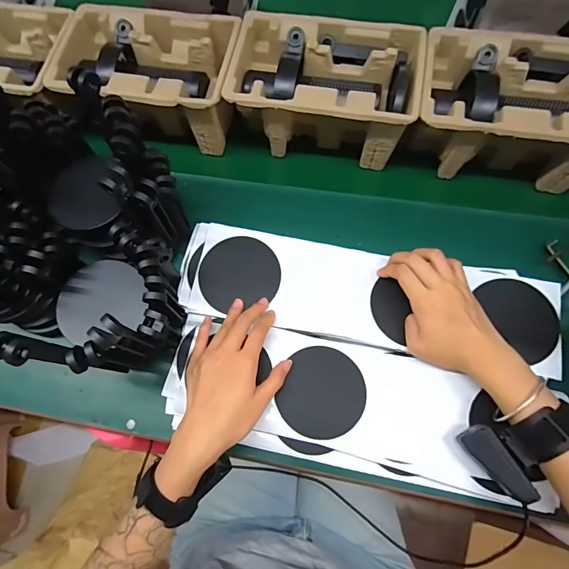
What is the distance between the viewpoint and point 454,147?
474mm

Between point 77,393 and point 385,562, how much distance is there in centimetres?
44.6

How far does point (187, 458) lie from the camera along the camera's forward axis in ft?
1.059

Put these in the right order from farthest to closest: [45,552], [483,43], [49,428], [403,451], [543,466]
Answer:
[49,428], [45,552], [483,43], [403,451], [543,466]

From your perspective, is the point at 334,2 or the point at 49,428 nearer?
the point at 334,2

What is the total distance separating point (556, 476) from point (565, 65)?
0.445 metres

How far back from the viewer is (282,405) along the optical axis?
0.399 metres

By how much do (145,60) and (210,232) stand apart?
25.9cm

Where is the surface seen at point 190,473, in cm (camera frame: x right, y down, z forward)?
(-8.4, 16.9, 32.5)

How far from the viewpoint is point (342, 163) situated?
56.0 cm

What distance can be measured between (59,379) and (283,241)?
32.2cm

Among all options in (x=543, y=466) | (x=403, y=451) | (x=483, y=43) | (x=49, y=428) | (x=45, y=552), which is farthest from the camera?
(x=49, y=428)

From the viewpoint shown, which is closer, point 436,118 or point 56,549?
point 436,118

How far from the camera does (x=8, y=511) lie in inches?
37.77

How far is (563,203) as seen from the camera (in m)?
0.531

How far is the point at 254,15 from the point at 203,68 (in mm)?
89

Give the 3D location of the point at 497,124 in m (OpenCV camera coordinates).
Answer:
(0.228, -0.171, 0.434)

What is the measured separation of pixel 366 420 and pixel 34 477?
110.1 cm

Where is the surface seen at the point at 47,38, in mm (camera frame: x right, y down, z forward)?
(-321, -331, 500)

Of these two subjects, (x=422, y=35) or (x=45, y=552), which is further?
(x=45, y=552)

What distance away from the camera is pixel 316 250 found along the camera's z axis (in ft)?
1.516

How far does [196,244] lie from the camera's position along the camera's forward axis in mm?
455

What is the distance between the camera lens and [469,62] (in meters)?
0.486
